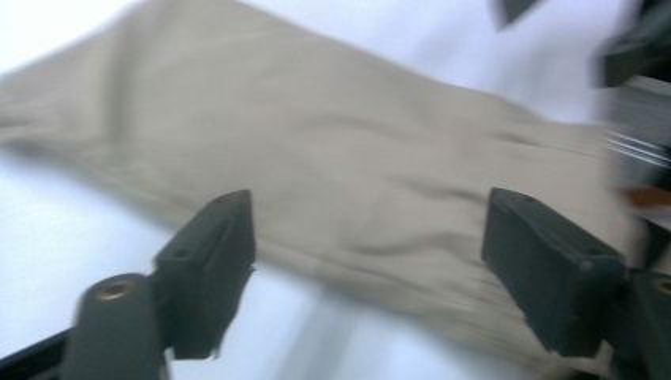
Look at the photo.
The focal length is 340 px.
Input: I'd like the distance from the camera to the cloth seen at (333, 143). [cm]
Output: approximately 20.9cm
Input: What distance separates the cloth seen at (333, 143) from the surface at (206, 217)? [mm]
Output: approximately 133mm
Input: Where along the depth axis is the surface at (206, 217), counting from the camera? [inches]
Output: approximately 3.3in
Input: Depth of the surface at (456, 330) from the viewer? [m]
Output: approximately 0.152m
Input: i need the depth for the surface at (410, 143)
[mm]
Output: approximately 213mm
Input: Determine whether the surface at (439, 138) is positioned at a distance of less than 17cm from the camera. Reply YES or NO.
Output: NO
